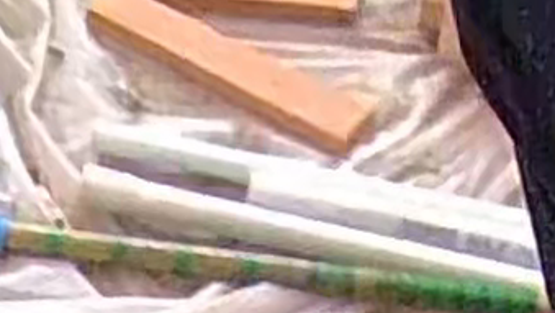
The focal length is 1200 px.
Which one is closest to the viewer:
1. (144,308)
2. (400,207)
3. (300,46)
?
(144,308)

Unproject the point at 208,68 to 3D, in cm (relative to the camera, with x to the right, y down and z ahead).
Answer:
(-4.7, -6.1, 82.6)

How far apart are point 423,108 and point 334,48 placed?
7.8 centimetres

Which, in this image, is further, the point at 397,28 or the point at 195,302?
the point at 397,28

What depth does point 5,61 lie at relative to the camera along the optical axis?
0.79 m

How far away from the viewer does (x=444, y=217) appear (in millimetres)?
734

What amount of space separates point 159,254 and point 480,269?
0.618 feet

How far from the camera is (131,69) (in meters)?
0.82

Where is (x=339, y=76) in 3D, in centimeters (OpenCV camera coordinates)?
(4.3, -5.6, 83.6)

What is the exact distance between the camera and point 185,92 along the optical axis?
0.81m

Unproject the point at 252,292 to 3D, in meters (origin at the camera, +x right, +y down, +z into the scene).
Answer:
(-0.014, 0.078, 0.689)

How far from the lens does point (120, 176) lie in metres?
0.74

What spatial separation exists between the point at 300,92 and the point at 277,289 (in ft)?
0.58

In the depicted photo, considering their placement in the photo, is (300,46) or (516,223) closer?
(516,223)

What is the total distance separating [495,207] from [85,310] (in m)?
0.26

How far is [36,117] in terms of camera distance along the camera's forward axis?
0.78 metres

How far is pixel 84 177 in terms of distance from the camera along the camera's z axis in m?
0.74

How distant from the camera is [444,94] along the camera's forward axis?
0.83 m

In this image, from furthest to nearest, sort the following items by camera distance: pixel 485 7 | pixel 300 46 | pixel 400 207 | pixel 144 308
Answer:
1. pixel 300 46
2. pixel 400 207
3. pixel 144 308
4. pixel 485 7

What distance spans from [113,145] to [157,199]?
0.06m

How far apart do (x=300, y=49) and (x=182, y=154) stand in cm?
13.8

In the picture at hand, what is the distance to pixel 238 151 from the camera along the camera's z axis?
0.77 metres
